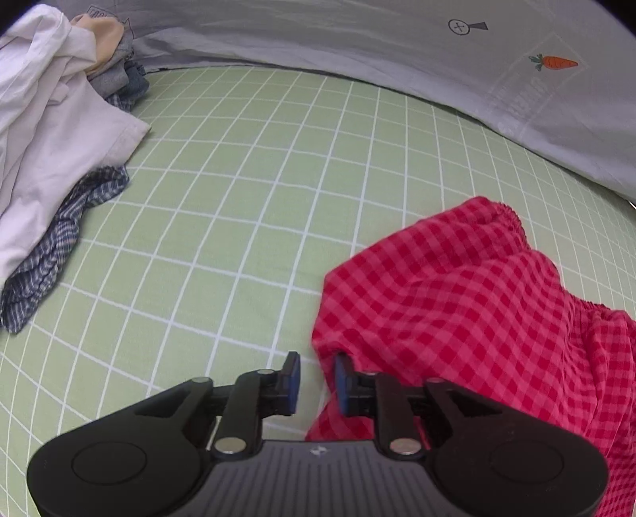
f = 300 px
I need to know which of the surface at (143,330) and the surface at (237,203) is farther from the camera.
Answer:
The surface at (237,203)
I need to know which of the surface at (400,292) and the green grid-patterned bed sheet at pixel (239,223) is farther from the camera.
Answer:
The green grid-patterned bed sheet at pixel (239,223)
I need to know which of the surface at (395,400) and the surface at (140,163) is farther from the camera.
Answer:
The surface at (140,163)
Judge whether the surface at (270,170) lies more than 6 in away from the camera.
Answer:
Yes
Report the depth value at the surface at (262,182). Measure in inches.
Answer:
9.8 in
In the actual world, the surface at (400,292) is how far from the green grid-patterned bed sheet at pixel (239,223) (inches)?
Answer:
5.4 in
